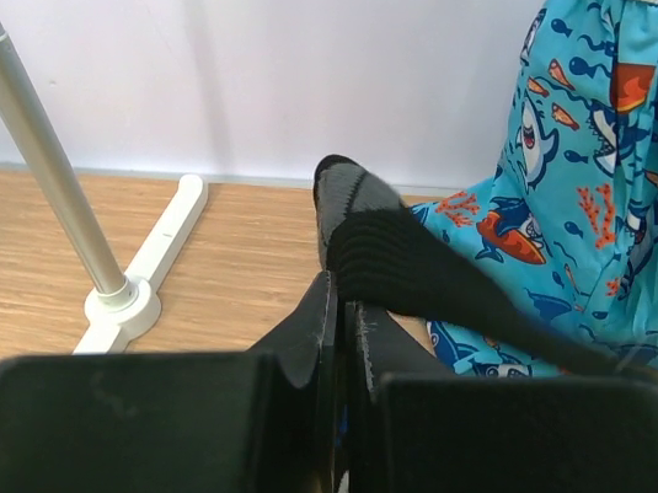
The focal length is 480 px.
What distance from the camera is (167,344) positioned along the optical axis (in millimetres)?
419

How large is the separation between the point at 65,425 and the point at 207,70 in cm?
54.7

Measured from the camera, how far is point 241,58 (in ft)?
1.662

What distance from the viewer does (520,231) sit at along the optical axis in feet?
1.331

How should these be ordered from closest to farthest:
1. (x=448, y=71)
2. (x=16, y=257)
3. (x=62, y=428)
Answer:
(x=62, y=428)
(x=448, y=71)
(x=16, y=257)

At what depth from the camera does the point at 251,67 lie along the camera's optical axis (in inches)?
20.14

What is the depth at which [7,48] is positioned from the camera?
0.272m

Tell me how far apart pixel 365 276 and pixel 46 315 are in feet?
1.430

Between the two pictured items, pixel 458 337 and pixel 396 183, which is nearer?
pixel 458 337

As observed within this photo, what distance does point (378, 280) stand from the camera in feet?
0.399

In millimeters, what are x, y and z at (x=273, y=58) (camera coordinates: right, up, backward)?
(-58, 197, -498)

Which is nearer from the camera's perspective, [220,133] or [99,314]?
[99,314]

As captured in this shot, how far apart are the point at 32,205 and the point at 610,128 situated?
0.616 m

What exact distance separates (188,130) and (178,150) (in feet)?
0.118

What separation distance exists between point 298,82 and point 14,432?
0.513 metres

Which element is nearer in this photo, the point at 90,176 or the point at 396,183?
the point at 396,183

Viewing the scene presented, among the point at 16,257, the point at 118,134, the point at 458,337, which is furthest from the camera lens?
the point at 118,134

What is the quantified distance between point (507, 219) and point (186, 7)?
0.378 metres

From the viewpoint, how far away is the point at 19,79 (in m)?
0.282

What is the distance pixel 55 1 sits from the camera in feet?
1.688

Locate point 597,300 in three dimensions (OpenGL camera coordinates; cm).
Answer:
(18.8, -3.8, -32.8)

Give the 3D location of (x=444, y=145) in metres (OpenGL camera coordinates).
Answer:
(0.127, 0.110, -0.518)

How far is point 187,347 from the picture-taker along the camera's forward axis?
0.414m
